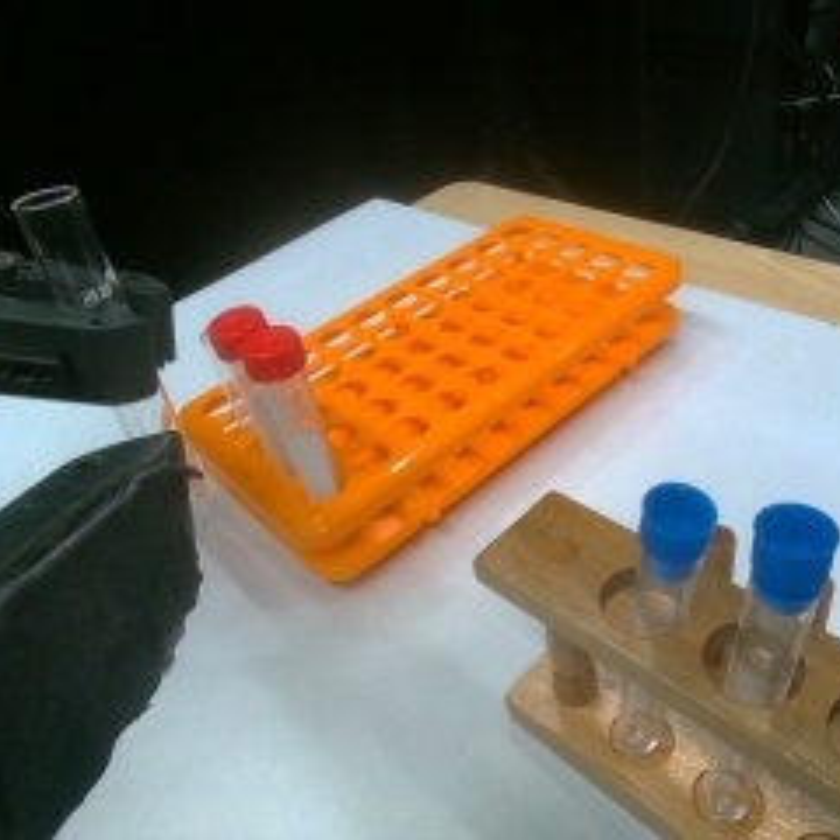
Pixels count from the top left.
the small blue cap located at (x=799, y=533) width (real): 1.4 centimetres
